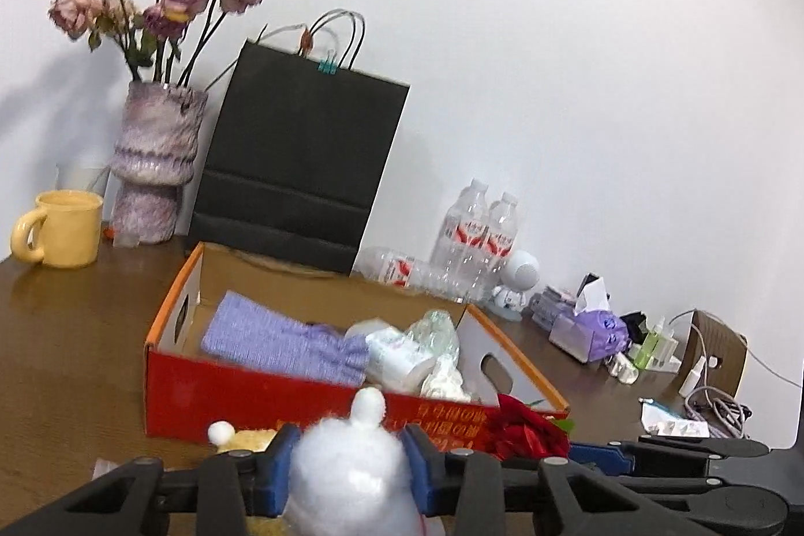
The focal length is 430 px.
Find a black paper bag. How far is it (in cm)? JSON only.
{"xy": [302, 140], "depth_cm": 57.2}
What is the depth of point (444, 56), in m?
0.638
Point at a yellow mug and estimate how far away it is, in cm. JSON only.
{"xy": [65, 221], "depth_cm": 41.9}
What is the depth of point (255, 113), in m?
0.541
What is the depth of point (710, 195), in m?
0.852
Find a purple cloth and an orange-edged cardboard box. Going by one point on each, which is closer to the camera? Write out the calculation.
Purple cloth: pixel (251, 335), depth ≈ 33.3 cm
Orange-edged cardboard box: pixel (193, 390), depth ≈ 25.4 cm
Depths: 25.4 < 33.3
Closer to the camera: orange-edged cardboard box
